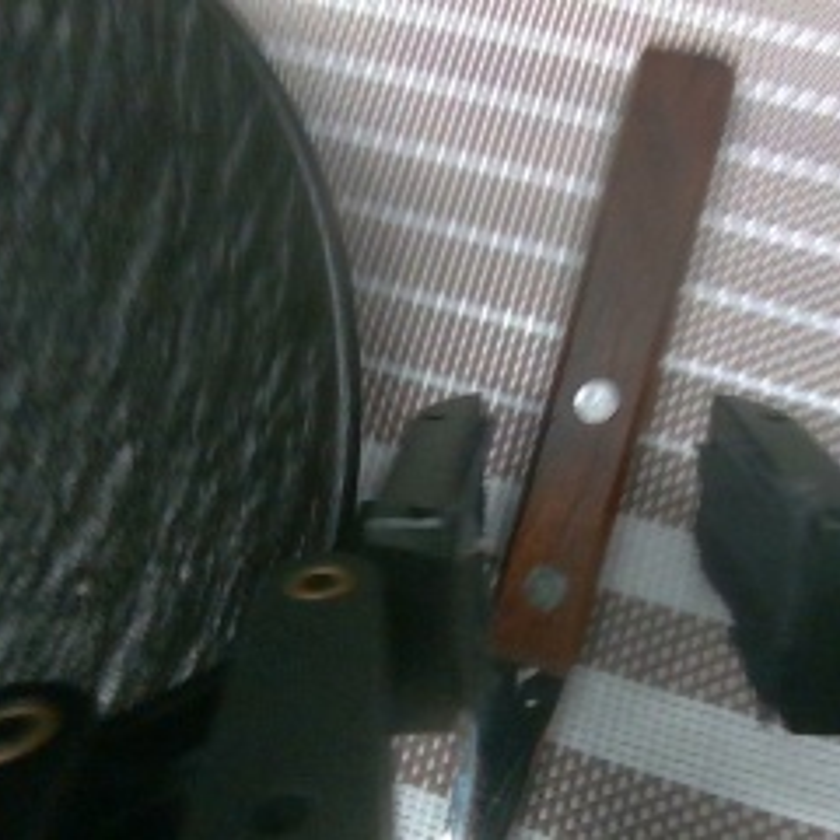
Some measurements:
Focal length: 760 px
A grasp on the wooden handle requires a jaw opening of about 0.5 inches.
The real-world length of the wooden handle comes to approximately 3.8 inches.
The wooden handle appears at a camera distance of 4.3 inches.
